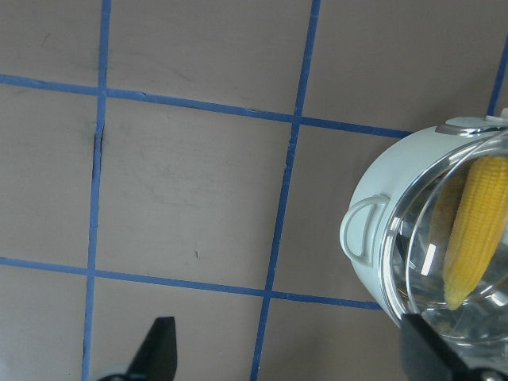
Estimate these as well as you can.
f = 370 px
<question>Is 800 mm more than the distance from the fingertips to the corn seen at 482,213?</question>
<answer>yes</answer>
